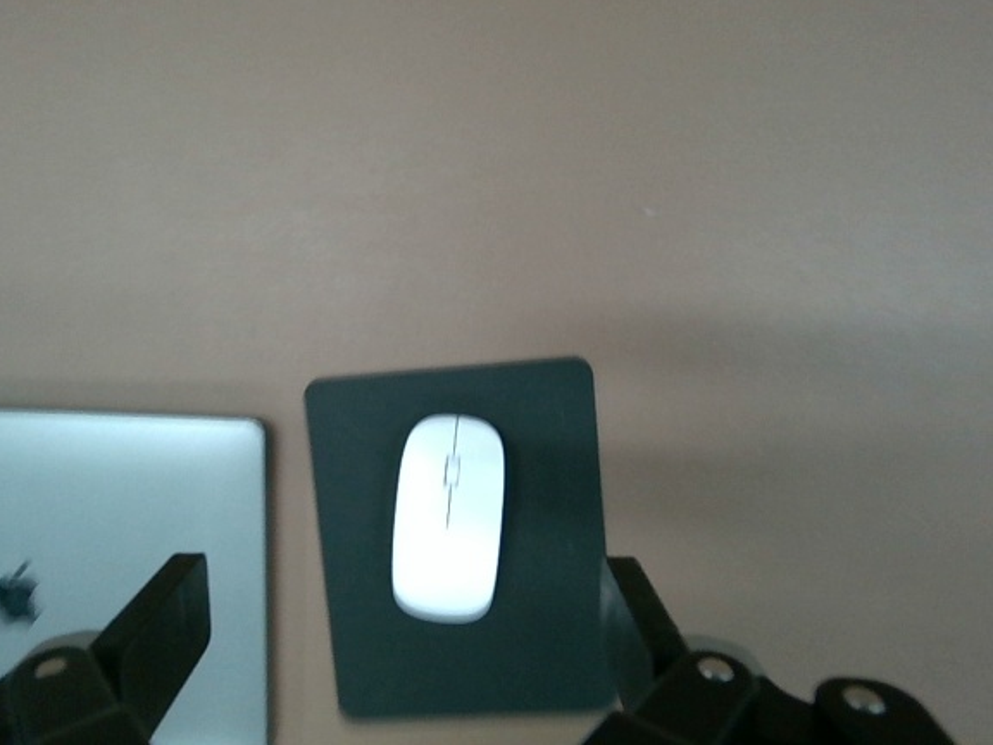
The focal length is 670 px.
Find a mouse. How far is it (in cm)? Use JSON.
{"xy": [447, 530], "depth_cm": 35.9}
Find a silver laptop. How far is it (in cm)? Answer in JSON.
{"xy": [71, 504], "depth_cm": 38.1}
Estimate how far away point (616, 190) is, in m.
0.36
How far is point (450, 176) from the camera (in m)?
0.37
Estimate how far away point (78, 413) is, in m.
0.38
